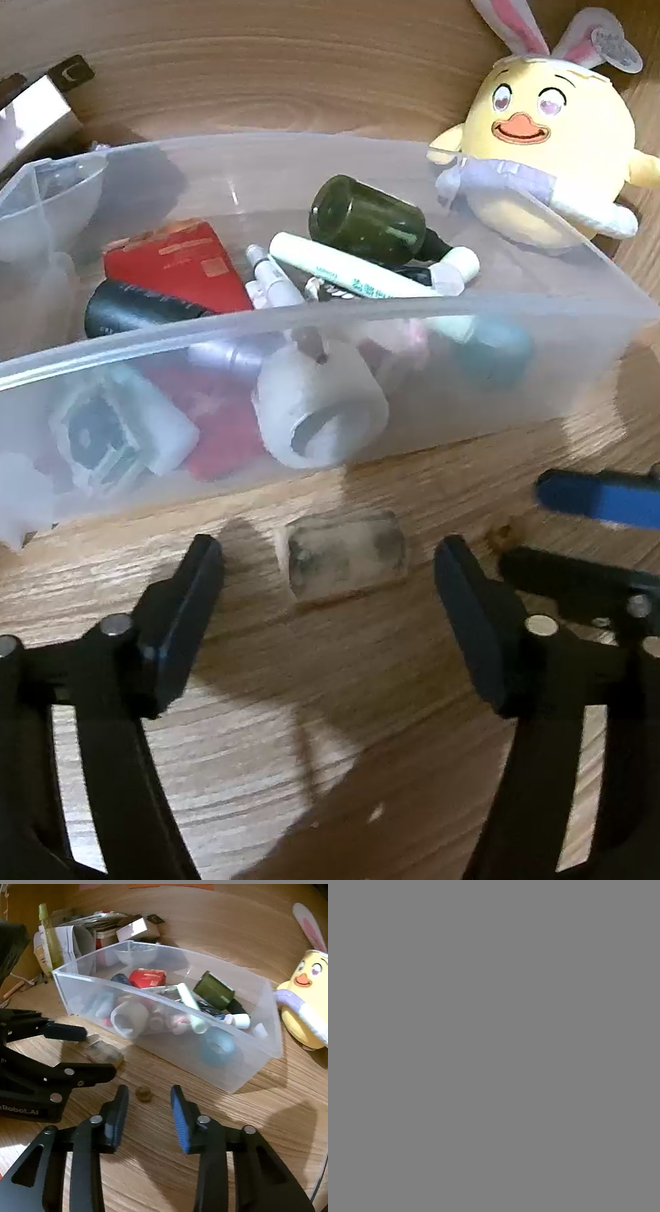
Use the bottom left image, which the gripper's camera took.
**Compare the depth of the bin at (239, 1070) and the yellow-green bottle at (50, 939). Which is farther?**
The yellow-green bottle is deeper.

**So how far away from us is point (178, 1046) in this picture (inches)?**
Looks like 5 inches.

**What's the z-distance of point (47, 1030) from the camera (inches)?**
It's 5 inches away.

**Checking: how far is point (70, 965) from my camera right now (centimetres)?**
16 centimetres, roughly.

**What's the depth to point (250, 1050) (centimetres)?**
The camera is 10 centimetres from point (250, 1050).

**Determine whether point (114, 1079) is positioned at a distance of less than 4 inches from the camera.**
nope

